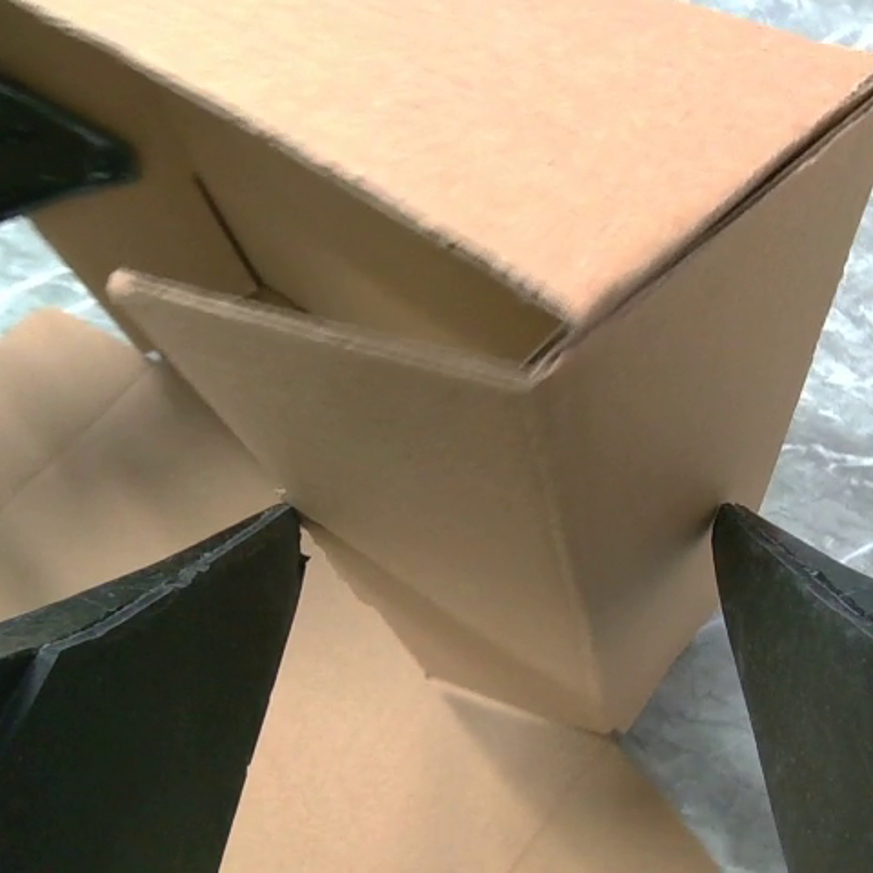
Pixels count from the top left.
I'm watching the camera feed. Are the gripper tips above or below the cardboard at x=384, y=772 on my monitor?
In the frame, the gripper tips are above the cardboard at x=384, y=772.
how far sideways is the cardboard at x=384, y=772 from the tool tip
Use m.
Maybe 0.043 meters left.
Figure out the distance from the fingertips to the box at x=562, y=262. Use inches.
Roughly 3.3 inches.
